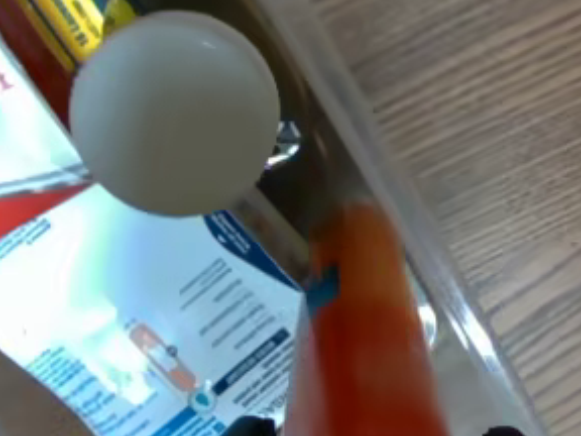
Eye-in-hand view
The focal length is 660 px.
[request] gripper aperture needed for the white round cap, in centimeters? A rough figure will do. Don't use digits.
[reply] three centimetres
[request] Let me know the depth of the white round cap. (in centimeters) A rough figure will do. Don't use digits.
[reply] nine centimetres
